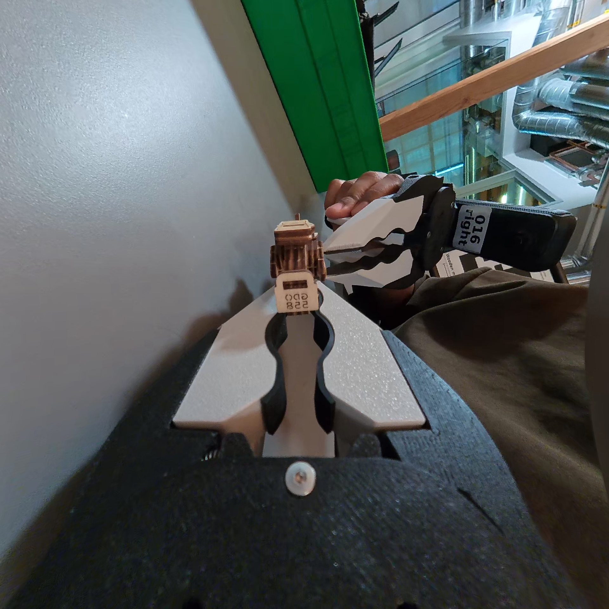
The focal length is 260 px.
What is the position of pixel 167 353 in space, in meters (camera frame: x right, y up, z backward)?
(-0.054, -0.020, -0.101)

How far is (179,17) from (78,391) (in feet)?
0.707

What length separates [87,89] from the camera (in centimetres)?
9.3

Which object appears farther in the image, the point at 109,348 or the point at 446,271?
the point at 446,271

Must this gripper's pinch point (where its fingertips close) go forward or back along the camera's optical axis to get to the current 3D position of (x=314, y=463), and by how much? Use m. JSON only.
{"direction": "back", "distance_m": 0.100}

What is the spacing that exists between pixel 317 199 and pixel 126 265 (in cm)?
32.5

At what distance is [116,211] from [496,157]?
5.282 m

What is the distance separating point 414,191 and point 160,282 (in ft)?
0.589

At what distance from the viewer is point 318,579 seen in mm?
39

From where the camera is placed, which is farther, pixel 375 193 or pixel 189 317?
pixel 375 193

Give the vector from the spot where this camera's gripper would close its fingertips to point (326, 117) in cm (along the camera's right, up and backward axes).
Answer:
(2.7, 21.3, -15.8)

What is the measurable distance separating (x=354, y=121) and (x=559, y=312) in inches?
12.82

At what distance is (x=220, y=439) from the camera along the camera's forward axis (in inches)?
2.45

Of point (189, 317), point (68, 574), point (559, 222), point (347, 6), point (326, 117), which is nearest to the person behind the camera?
point (68, 574)

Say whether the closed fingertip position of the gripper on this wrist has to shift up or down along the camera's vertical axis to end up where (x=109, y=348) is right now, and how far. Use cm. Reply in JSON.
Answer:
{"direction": "down", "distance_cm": 2.8}

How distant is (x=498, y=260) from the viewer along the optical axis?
0.708 feet

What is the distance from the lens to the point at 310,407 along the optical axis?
0.210 meters

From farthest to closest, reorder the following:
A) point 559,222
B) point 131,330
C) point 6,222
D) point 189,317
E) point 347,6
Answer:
point 347,6 > point 559,222 > point 189,317 > point 131,330 > point 6,222

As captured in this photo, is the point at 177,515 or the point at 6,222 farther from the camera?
the point at 6,222

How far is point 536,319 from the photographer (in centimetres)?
29.9

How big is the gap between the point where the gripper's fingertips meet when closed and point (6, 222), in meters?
0.116

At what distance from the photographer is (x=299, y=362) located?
8.22 inches

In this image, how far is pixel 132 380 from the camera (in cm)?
8.7

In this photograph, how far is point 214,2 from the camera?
0.202 metres

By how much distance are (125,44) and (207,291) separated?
0.114m

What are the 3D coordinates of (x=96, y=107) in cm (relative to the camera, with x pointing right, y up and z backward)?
(-7.7, 7.3, -9.5)

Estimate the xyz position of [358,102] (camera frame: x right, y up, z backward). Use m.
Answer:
(0.062, 0.231, -0.293)
